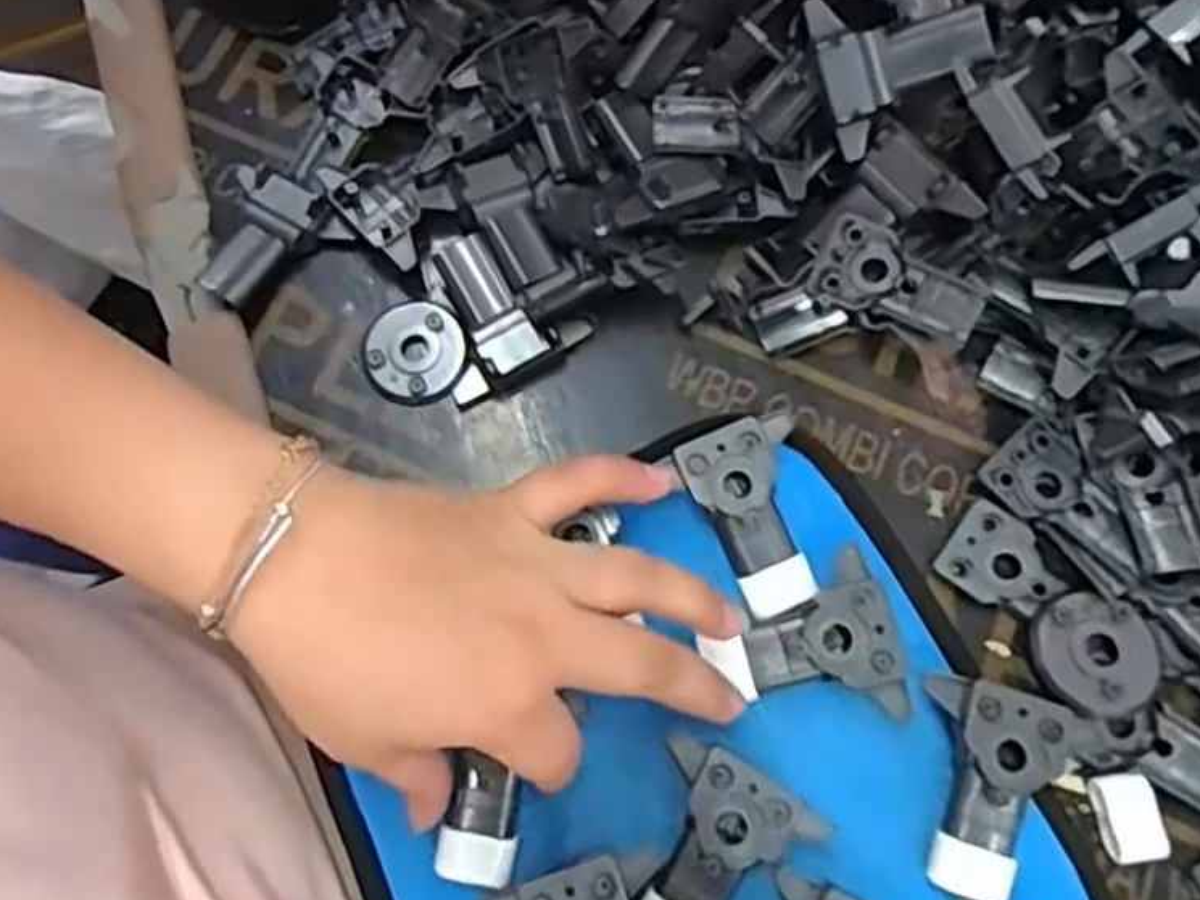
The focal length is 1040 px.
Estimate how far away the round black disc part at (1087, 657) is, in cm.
35.7
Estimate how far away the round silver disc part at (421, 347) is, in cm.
41.1
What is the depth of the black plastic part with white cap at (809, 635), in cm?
35.0
